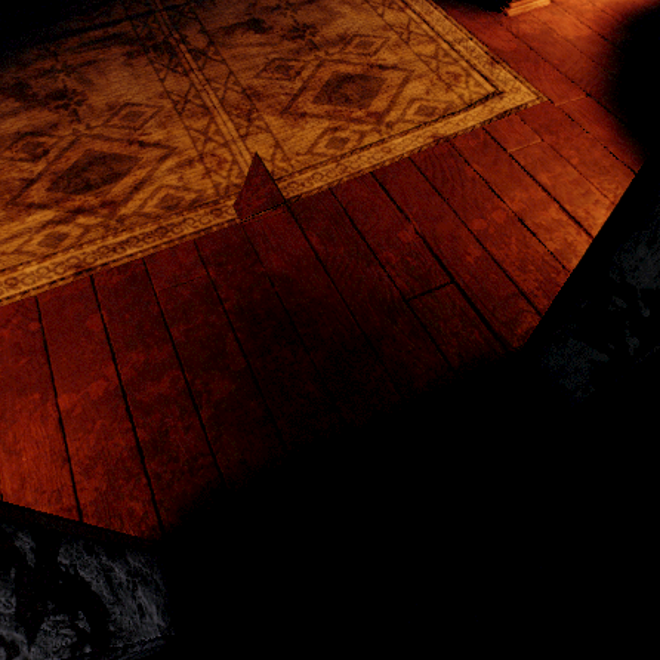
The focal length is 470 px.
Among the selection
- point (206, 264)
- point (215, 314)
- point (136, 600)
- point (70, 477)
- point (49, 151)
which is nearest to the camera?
point (136, 600)

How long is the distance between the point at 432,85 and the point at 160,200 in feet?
5.74

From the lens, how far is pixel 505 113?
267 cm

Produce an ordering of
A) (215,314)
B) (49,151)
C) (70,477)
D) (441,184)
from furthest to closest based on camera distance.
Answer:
(49,151) > (441,184) > (215,314) > (70,477)

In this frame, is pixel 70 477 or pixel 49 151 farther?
pixel 49 151

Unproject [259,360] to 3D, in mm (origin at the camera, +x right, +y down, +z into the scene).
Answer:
(-292, 124, 2013)

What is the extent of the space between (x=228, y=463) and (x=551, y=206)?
1.95 meters

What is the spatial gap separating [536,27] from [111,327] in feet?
10.8

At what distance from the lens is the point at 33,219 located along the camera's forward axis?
95.5 inches

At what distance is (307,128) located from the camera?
267 cm

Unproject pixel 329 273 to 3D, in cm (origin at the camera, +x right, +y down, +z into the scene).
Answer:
(0, -27, 221)

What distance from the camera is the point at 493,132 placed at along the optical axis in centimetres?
262

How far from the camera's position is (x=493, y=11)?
3.22 meters

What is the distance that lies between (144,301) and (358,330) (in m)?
0.99

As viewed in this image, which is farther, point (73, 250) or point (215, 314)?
point (73, 250)

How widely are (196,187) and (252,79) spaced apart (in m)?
0.94

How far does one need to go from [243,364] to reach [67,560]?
100 cm

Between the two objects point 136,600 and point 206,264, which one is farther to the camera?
point 206,264

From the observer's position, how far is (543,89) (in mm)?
2784

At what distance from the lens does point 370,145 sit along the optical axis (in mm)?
2582

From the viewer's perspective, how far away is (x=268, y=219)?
2388 mm

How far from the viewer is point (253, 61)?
9.83 ft

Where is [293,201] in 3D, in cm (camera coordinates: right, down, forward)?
(-18, -66, 241)
